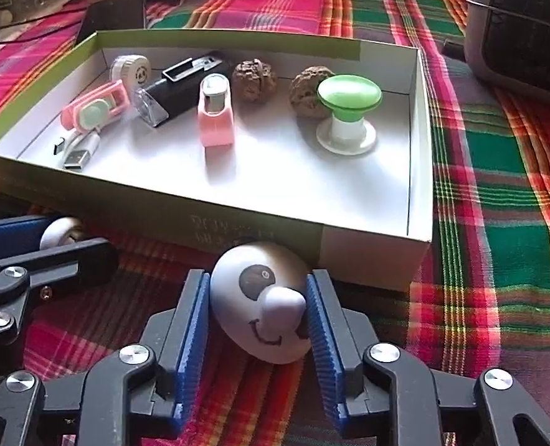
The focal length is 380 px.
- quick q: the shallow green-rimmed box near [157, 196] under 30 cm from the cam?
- Yes.
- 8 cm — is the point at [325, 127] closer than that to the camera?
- No.
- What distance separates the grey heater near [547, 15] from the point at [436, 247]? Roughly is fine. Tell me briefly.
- 18 cm
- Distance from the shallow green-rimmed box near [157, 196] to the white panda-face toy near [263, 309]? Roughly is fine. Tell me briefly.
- approx 6 cm
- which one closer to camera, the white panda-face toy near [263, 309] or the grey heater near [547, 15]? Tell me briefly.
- The white panda-face toy, I think.
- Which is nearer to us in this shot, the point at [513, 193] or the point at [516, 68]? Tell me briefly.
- The point at [513, 193] is nearer.
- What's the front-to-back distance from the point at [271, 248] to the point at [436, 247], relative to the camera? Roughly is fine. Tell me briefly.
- The point at [436, 247] is farther by 3 cm.
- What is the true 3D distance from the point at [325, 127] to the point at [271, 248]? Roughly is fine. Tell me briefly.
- It comes to 10 cm.
